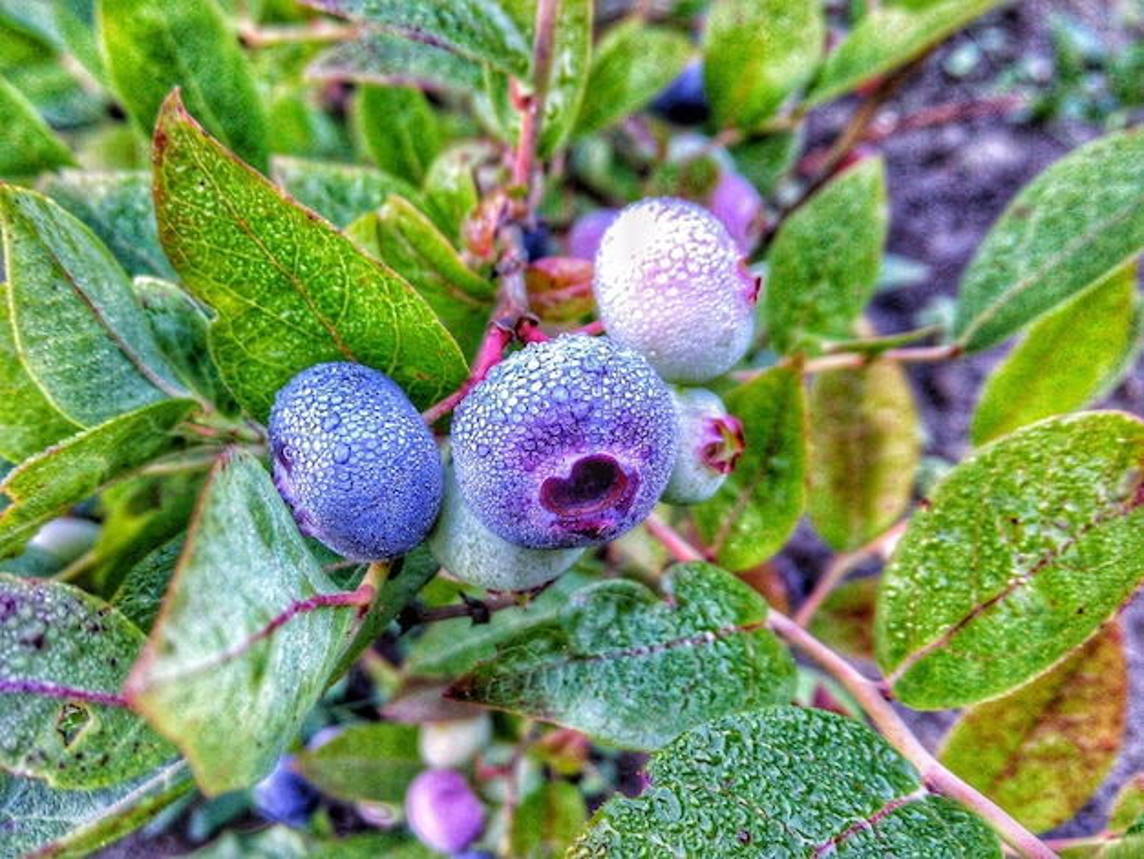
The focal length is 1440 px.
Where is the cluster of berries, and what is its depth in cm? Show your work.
Pixel: (540, 421)
Edges: (309, 534), (752, 315)
Apparent span = sqrt((752 - 309)^2 + (534 - 315)^2) = 494 px
Physical span ≈ 3.3 cm
Depth = focal length * physical span / apparent span = 1440 * 3.3 / 494 = 9.6 cm
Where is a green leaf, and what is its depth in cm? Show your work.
Pixel: (240, 633)
Edges: (214, 794), (262, 468)
Apparent span = sqrt((262 - 214)^2 + (794 - 468)^2) = 330 px
Physical span ≈ 1.9 cm
Depth = focal length * physical span / apparent span = 1440 * 1.9 / 330 = 8.3 cm
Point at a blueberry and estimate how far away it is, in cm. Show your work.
Pixel: (565, 443)
Edges: (465, 498), (666, 388)
Apparent span = sqrt((666 - 465)^2 + (498 - 388)^2) = 229 px
Physical span ≈ 1.5 cm
Depth = focal length * physical span / apparent span = 1440 * 1.5 / 229 = 9.4 cm
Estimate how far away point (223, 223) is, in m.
0.10
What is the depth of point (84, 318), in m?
0.11
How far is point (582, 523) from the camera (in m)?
0.09
